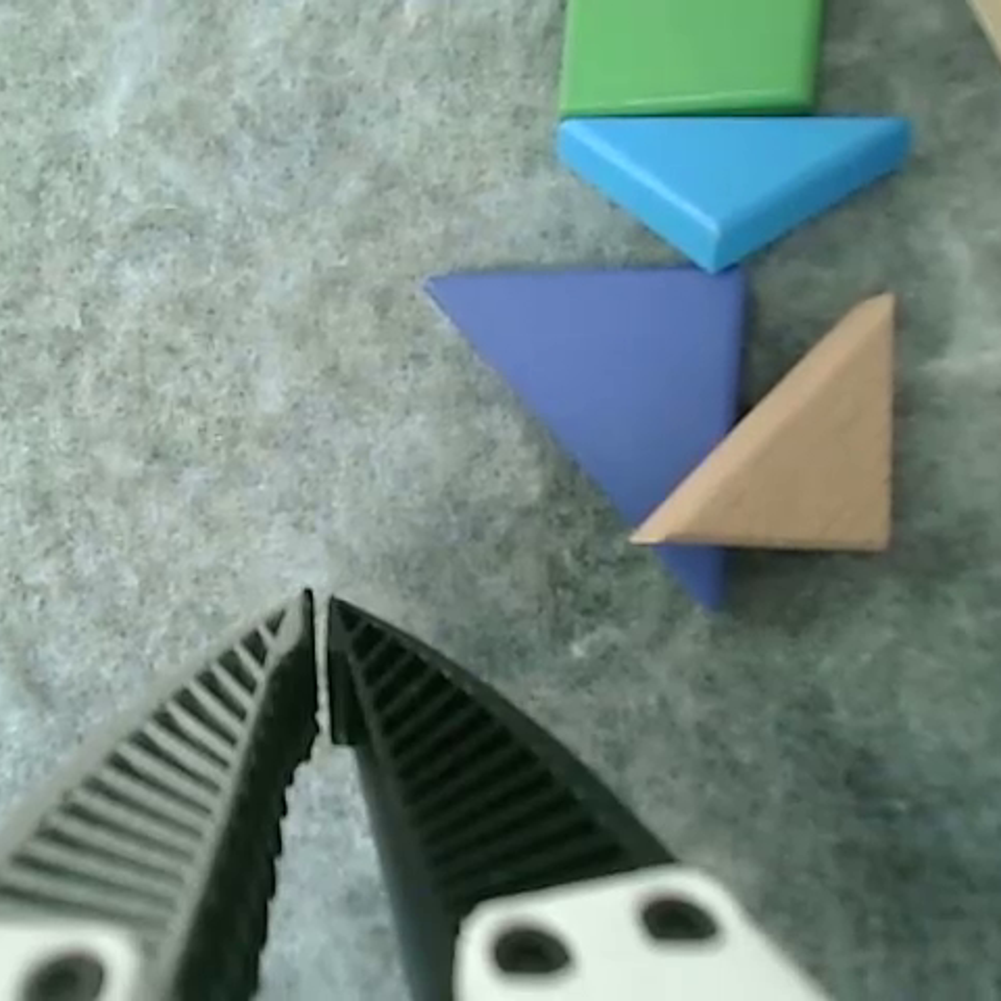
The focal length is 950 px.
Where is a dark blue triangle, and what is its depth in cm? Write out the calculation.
Position in the image: (618, 374)
Endpoints: (528, 407), (686, 267)
Size in pixels = sqrt((686 - 528)^2 + (407 - 267)^2) = 211 px
Actual size ≈ 2.7 cm
Distance from the camera = focal length * actual size / size in pixels = 950 * 2.7 / 211 = 12.2 cm
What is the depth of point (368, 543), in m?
0.139
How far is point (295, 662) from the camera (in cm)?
11.4
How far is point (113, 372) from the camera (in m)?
0.151
